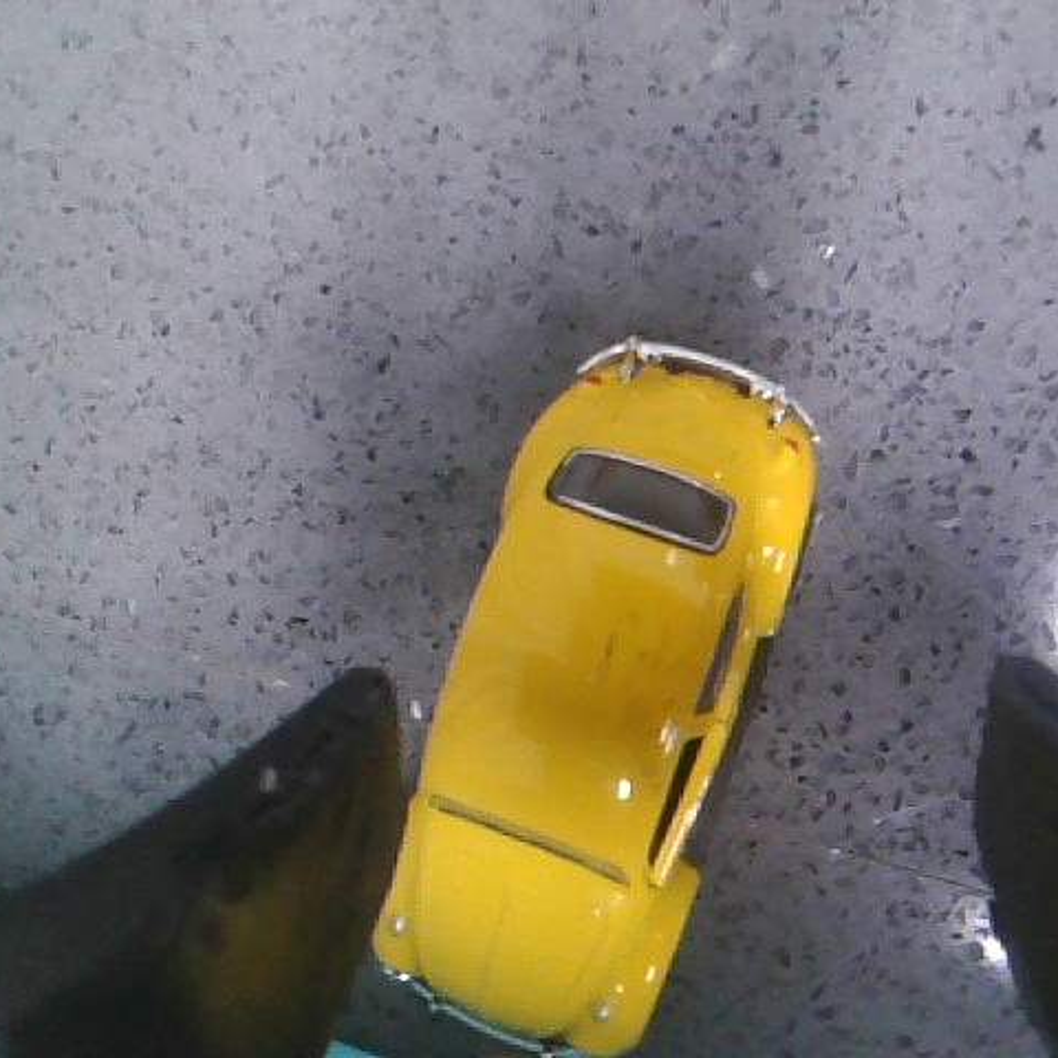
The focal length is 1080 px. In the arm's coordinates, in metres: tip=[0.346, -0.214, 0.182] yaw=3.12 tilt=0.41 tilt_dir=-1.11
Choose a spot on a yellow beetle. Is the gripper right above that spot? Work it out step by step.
Yellow beetle: pixel (627, 607)
Going straight down, the gripper lands at: (714, 735)
Gap right in the image ≈ -0.011 m
Gap up in the image ≈ 0.017 m
Image right, in the arm's axes = (cos(yaw), sin(yaw)) = (cos(3.12), sin(3.12)) = (-1.000, 0.022)
Image up, in the arm's axes = (-sin(yaw), cos(yaw)) = (-0.022, -1.000)
Move = gap right × image right + gap up × image up = -0.011 × (-1.000, 0.022) + 0.017 × (-0.022, -1.000) = (0.011, -0.017) m
New position = tip + move = (0.346, -0.214) + (0.011, -0.017) = (0.357, -0.231) m
Length of the move = √(0.011² + (-0.017)²) = 0.02025 m
Lined up (within 0.02 m)? 0.02025 ≥ 0.02, so no
